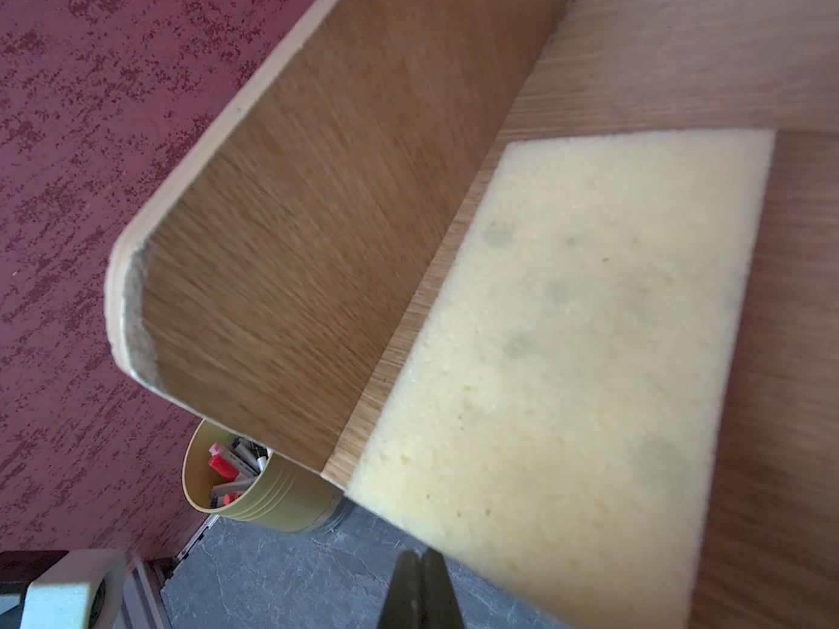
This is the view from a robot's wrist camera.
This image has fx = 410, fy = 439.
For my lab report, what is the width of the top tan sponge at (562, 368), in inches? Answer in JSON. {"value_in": 2.7}
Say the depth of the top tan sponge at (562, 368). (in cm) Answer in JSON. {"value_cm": 9.2}
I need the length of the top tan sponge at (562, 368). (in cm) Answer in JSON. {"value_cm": 11.5}
